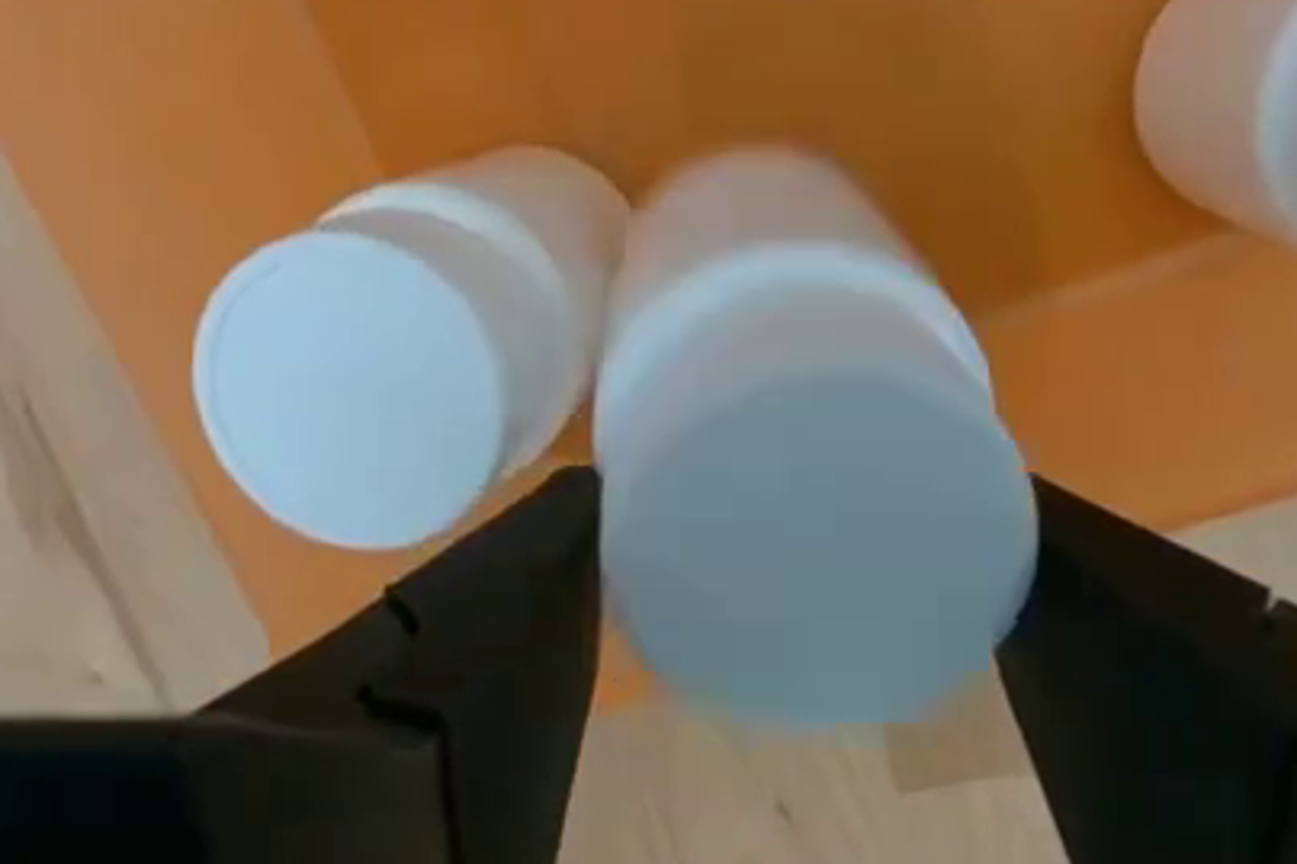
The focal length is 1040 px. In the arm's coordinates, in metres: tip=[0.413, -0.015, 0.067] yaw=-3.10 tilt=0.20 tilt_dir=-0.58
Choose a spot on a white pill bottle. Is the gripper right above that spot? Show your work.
White pill bottle: pixel (794, 470)
Going straight down, the gripper lands at: (784, 504)
Error right in the image ≈ 0.003 m
Error up in the image ≈ 0.014 m
Image right, in the arm's axes = (cos(yaw), sin(yaw)) = (cos(-3.10), sin(-3.10)) = (-0.999, -0.042)
Image up, in the arm's axes = (-sin(yaw), cos(yaw)) = (0.042, -0.999)
Move = error right × image right + error up × image up = 0.003 × (-0.999, -0.042) + 0.014 × (0.042, -0.999) = (-0.002, -0.014) m
Goal = tip + move = (0.413, -0.015) + (-0.002, -0.014) = (0.411, -0.029) m
Distance to move = √((-0.002)² + (-0.014)²) = 0.014 m
Lined up (within 0.02 m)? 0.014 < 0.02, so yes
